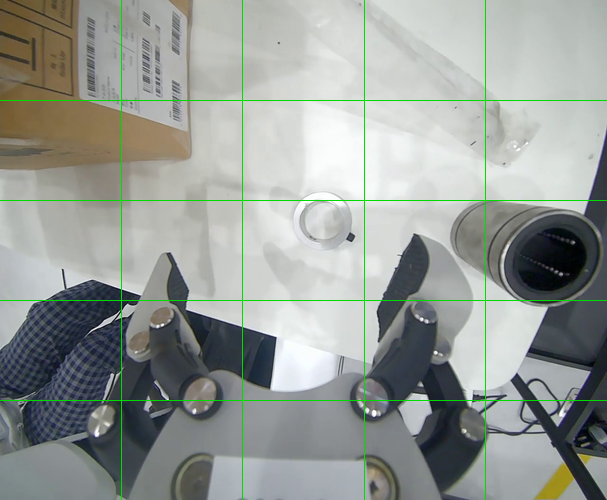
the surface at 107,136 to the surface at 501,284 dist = 25.2 cm.
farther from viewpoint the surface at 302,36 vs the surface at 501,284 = The surface at 302,36.
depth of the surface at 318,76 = 17.5 cm.
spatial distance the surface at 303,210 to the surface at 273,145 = 6.4 cm.
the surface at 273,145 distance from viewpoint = 19.8 cm.
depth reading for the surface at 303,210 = 20.1 cm.
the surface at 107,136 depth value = 14.3 cm.
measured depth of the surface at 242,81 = 19.3 cm.
